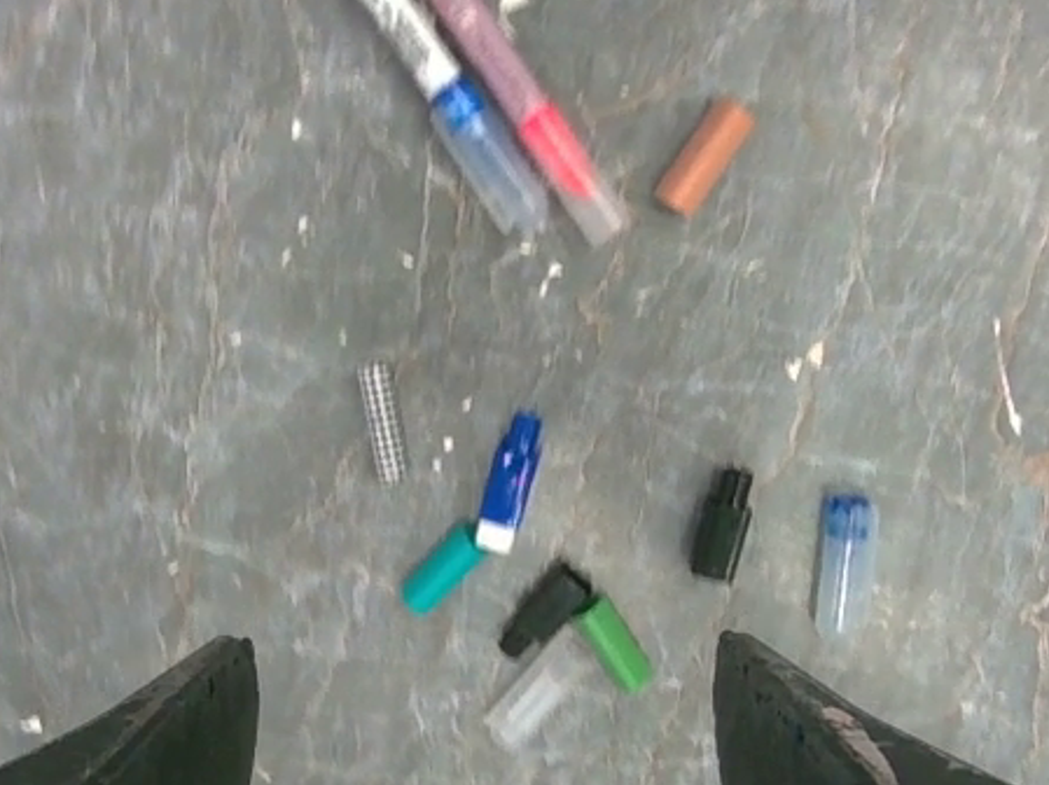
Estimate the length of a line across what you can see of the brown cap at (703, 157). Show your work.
Actual span ≈ 3.3 cm
Edge pixels: (668, 211), (739, 104)
Span in pixels = √((739 − 668)² + (211 − 104)²) = 128 px
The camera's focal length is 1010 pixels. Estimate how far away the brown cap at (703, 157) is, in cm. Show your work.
Distance from the camera = focal length × actual span / span in pixels = 1010 × 3.3 / 128 = 26.0 cm
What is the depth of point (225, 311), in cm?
30.7
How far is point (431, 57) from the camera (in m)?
0.268
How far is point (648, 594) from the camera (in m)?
0.316
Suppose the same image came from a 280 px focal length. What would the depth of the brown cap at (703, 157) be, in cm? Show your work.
Distance from the camera = focal length × actual span / span in pixels = 280 × 3.3 / 128 = 7.2 cm
